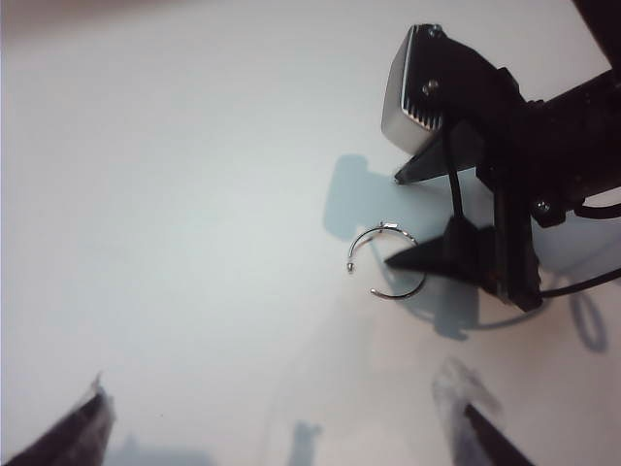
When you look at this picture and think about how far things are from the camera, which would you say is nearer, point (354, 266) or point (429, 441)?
point (429, 441)
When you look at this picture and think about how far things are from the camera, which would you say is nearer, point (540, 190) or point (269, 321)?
point (540, 190)
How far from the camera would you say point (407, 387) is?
26.4 cm
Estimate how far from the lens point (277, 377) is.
25.9 cm
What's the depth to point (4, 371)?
24.6 cm
